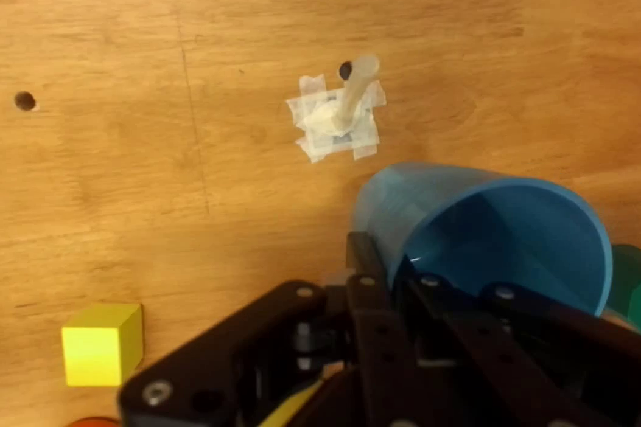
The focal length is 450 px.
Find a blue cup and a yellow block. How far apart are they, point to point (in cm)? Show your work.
Blue cup: pixel (486, 227), depth ≈ 20.5 cm
Yellow block: pixel (101, 331), depth ≈ 22.3 cm
Gap in the image plane ≈ 19.1 cm
Depth gap = 22.3 - 20.5 = 1.8 cm
Distance = √(gap in the image plane² + depth gap²) = √(19.1² + 1.8²) = 19.2 cm
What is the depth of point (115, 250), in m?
0.24
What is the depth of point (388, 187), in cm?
19.1
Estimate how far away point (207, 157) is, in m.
0.23
